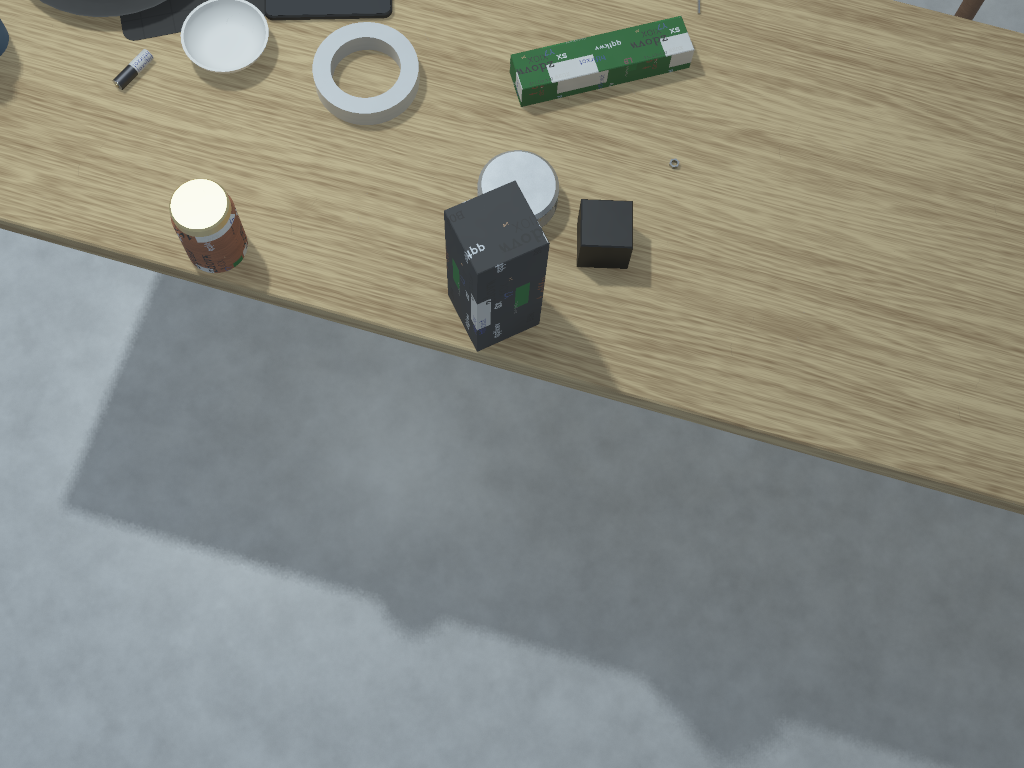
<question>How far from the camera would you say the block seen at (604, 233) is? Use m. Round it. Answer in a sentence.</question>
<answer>Its depth is about 1.3 m.</answer>
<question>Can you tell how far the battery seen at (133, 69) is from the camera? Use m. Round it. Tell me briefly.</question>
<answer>Somewhere near 1.4 m.</answer>
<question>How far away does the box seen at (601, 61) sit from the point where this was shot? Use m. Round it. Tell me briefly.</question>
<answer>1.4 m from the camera.</answer>
